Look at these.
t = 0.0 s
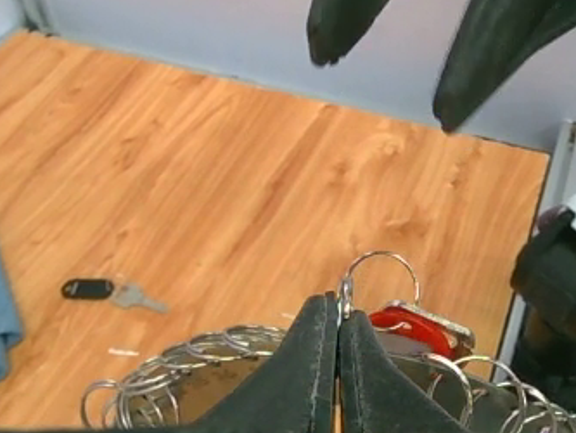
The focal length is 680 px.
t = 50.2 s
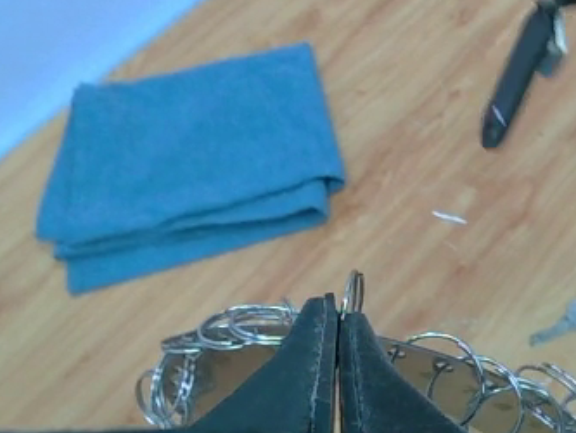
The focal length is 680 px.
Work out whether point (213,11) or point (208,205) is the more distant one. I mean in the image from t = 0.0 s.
point (213,11)

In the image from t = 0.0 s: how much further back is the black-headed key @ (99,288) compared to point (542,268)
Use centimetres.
17.5

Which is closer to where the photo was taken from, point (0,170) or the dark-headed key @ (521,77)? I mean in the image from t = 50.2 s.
dark-headed key @ (521,77)

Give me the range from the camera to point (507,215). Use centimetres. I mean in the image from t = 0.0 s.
66.0

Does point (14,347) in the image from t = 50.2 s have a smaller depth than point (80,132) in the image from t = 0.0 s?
Yes.

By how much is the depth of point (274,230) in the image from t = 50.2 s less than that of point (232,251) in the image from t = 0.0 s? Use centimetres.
12.0

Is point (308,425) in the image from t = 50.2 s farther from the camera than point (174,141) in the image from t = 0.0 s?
No.

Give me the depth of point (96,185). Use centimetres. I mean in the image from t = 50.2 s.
58.5

